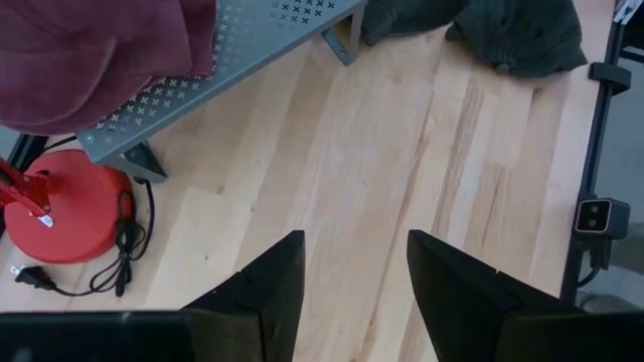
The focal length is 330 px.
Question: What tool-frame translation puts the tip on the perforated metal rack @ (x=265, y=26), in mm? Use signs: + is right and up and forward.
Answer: (-72, +94, +271)

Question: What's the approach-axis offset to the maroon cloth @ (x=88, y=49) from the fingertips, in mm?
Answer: 176

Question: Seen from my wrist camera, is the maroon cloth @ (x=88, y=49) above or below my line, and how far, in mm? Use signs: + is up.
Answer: +68

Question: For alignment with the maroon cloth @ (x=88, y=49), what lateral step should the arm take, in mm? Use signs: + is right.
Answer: -196

